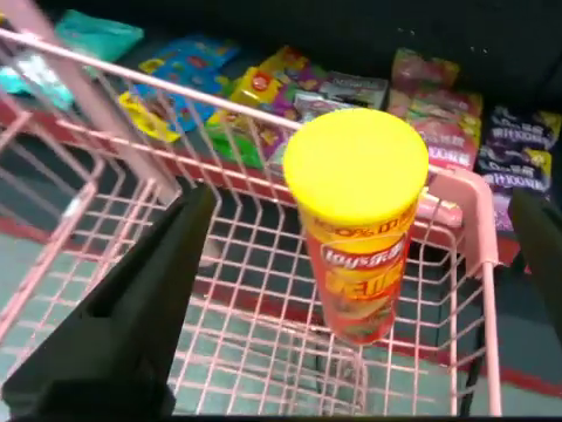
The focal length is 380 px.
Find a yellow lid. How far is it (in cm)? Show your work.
Pixel: (356, 154)
Endpoints: (284, 172), (428, 161)
Apparent size = √((428 - 284)² + (172 - 161)²) = 144 px
Real size ≈ 6.9 cm
Depth = focal length · real size / apparent size = 380 · 6.9 / 144 = 18.2 cm
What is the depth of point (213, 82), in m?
0.617
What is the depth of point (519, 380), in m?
0.832
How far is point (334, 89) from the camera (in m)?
0.642
